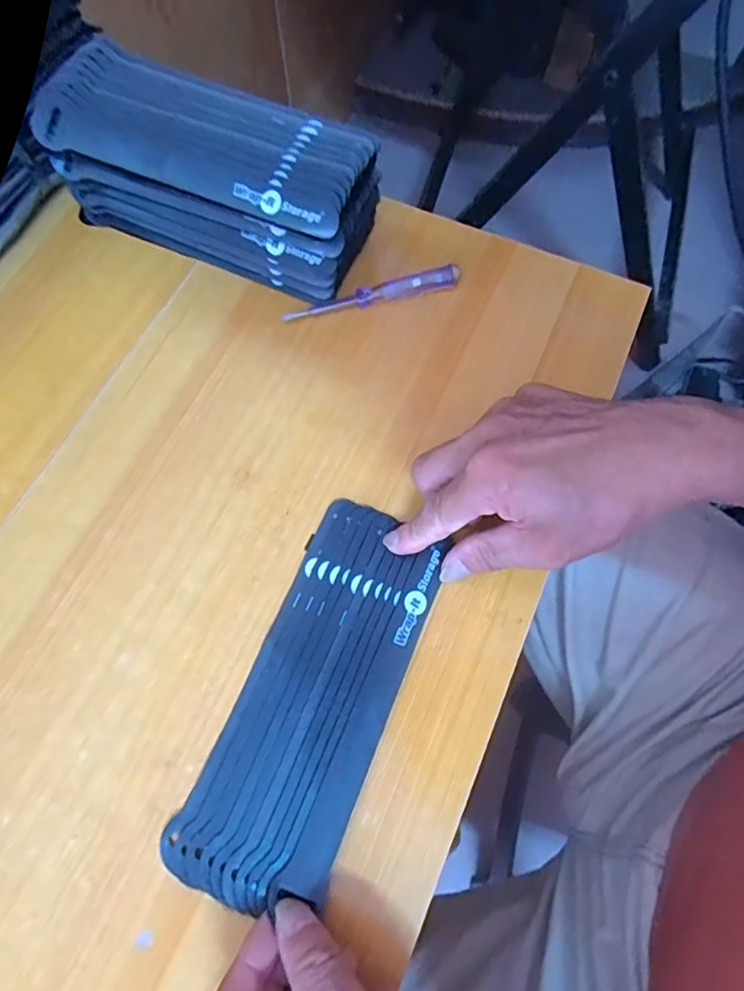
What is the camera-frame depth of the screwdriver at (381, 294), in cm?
37.2
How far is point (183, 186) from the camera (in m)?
0.32
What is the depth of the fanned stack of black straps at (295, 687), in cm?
28.8
